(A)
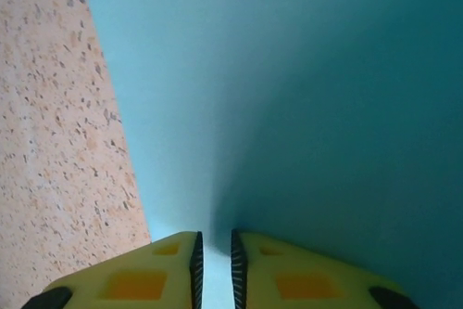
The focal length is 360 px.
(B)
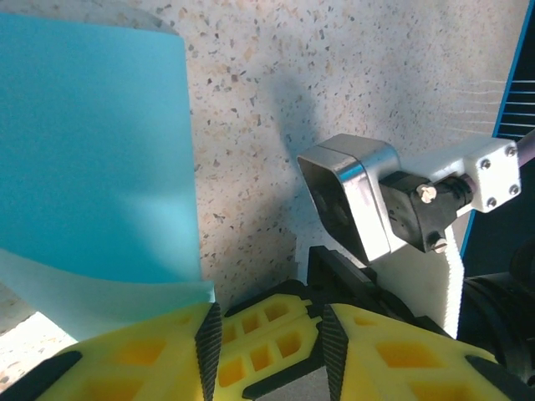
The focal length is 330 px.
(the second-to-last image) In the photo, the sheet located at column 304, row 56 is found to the right of the gripper.
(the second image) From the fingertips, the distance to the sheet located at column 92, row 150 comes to 69 mm.
